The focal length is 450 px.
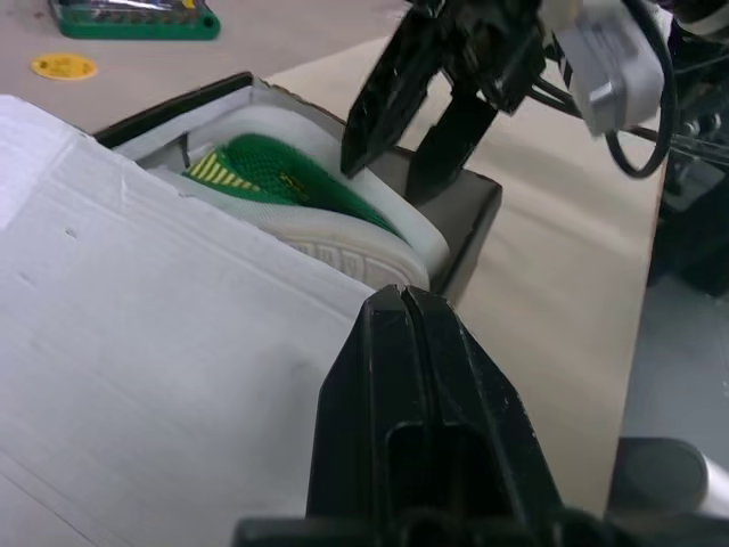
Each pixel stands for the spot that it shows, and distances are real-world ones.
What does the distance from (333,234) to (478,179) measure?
0.371 ft

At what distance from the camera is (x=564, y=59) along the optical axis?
182 mm

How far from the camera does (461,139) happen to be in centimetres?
23.8

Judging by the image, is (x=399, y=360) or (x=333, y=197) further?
(x=333, y=197)

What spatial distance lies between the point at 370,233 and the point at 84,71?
1.094ft

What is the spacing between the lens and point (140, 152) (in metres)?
0.236

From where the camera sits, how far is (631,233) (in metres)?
0.385

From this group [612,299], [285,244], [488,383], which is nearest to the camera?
[488,383]

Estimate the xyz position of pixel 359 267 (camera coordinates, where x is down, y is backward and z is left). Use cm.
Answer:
(-0.3, -18.6, 0.2)

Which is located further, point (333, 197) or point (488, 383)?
point (333, 197)

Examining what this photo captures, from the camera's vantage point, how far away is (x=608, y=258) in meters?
0.352

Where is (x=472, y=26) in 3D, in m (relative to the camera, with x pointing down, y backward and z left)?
(-0.102, -0.182, -0.044)

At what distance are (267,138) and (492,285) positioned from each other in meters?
0.167

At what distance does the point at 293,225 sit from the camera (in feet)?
0.597

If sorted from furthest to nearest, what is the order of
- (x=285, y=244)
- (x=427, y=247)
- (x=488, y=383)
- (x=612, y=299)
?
(x=612, y=299), (x=427, y=247), (x=285, y=244), (x=488, y=383)

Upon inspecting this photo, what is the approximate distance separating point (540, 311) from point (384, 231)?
14.7 centimetres

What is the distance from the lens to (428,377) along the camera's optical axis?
0.213ft

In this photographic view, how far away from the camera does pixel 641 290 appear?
333mm

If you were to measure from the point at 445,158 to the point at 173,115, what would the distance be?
0.150 m

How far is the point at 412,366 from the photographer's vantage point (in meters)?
0.066

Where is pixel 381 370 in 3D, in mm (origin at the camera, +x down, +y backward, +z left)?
(14, -64, -2)

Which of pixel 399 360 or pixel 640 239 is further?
pixel 640 239

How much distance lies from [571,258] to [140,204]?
29.5cm
